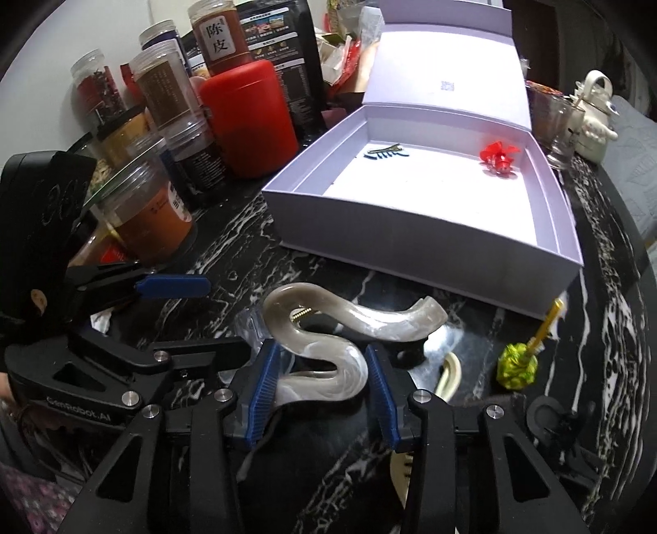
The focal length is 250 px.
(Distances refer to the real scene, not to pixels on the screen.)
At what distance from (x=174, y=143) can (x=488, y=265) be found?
320 millimetres

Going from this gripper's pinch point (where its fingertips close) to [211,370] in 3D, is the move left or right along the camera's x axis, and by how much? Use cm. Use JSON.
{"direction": "left", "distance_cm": 5.4}

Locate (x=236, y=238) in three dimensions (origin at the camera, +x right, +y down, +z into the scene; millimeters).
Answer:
(-88, -42, 241)

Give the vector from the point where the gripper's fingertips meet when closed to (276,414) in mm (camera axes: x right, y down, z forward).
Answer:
(-29, 43, 5)

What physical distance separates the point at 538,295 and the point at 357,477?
0.15 m

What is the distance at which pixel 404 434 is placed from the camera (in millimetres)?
64

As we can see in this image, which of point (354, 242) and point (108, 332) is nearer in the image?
point (354, 242)

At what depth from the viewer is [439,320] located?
0.12 metres

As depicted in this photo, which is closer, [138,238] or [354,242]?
[354,242]

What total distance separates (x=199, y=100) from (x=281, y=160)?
13.7 cm

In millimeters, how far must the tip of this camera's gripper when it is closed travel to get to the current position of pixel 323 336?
12

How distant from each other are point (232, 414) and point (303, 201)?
0.14 m

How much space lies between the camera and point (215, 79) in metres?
0.20

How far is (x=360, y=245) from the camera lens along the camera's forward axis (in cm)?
17.0

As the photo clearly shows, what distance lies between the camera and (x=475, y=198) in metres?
0.20

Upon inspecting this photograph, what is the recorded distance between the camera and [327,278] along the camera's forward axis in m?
0.19

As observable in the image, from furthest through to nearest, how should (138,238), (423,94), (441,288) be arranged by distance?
(423,94)
(138,238)
(441,288)

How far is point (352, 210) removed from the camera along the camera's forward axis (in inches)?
5.86

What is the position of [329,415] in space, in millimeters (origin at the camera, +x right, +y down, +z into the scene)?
(3, 76, 129)

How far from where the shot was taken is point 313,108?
33.4 cm

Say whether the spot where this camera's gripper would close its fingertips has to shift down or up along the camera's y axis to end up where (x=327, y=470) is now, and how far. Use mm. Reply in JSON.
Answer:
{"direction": "down", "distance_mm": 66}

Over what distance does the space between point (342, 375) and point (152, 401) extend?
84 millimetres

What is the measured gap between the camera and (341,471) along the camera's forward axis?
0.11 meters

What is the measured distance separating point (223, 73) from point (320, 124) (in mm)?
195

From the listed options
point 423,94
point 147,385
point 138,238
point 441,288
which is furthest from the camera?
point 423,94

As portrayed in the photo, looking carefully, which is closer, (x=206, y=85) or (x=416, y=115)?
(x=206, y=85)

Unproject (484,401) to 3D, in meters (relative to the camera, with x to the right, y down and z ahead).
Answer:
(0.092, 0.069, 0.111)
